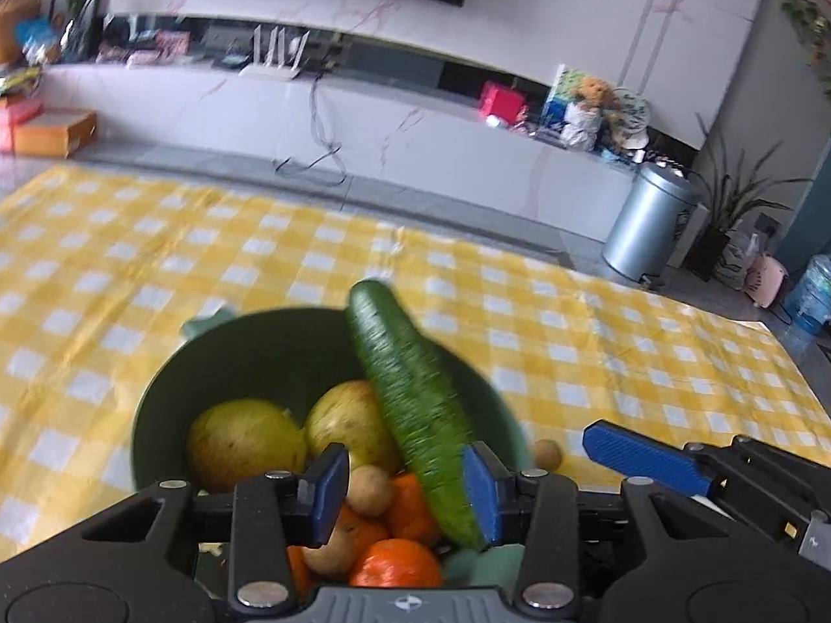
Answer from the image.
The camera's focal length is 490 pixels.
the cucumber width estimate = 3.8 cm
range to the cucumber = 24.0 cm
